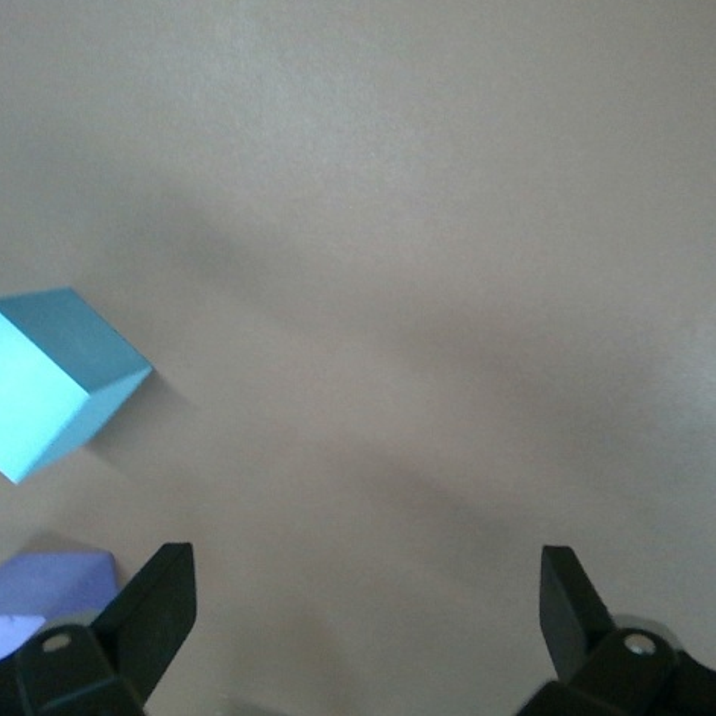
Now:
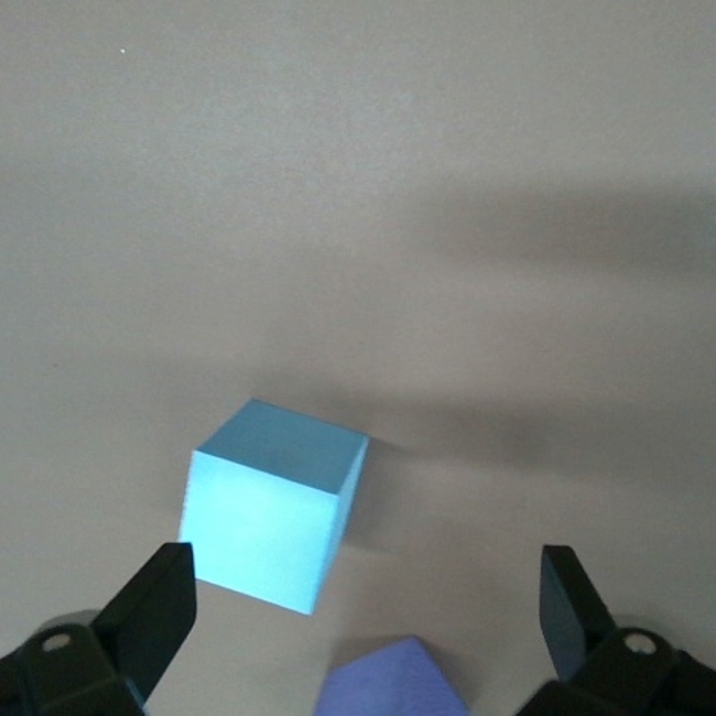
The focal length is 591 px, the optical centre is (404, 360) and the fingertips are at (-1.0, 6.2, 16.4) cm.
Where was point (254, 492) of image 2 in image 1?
[18, 358]
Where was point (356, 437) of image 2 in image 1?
[141, 361]
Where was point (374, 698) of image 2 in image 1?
[40, 586]
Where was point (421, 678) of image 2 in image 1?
[95, 589]
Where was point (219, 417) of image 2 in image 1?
[31, 286]
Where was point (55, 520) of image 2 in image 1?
out of view
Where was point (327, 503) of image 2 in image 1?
[77, 396]
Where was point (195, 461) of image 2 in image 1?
out of view
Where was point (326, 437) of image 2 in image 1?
[112, 347]
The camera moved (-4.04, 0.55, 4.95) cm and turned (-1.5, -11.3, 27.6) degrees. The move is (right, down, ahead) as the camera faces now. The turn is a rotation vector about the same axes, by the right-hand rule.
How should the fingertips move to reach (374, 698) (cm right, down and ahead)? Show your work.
In image 1: (40, 586)
Lens distortion: small
Corrected for the turn = (40, 586) rotated by (1.5, 11.3, -27.6) degrees = (309, 657)
Shift in x = 309 − 374 = -65 px
Pixels from centre = 309 − 404 = -95 px
Depth = (focal length × move right − pixels from centre × move ahead) / shift = (591 × (-4.04) − (-95) × 4.95) / (-65) = (-2387.64 − (-470.25)) / (-65) = -1917.39 / (-65) = 29.5 cm
Right of the camera = (x − centre x) × depth / focal length = (374 − 404) × 29.5 / 591 = -1.5 cm
Down from the camera = (y − centre y) × depth / focal length = (698 − 360) × 29.5 / 591 = 16.9 cm
Offset = (right, down, depth) − fingertips = (-1.5, 16.9, 29.5) − (-1.0, 6.2, 16.4) = (-0.5, 10.7, 13.1) cm
Between the fingers? no
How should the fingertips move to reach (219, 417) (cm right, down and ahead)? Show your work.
In image 1: (31, 286)
Lens distortion: too large to triangulate
Depth by eye ≈ 29.1 cm
Right of the camera = (x − centre x) × depth / focal length = (219 − 404) × 29.1 / 591 = -9.1 cm
Down from the camera = (y − centre y) × depth / focal length = (417 − 360) × 29.1 / 591 = 2.8 cm
Offset = (right, down, depth) − fingertips = (-9.1, 2.8, 29.1) − (-1.0, 6.2, 16.4) = (-8.1, -3.4, 12.7) cm
Between the fingers? no
